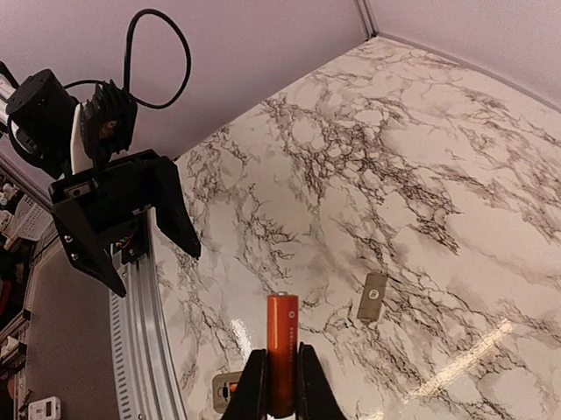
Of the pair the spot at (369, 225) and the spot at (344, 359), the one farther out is the spot at (369, 225).
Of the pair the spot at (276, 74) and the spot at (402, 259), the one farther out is the spot at (276, 74).
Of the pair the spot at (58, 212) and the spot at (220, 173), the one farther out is the spot at (220, 173).
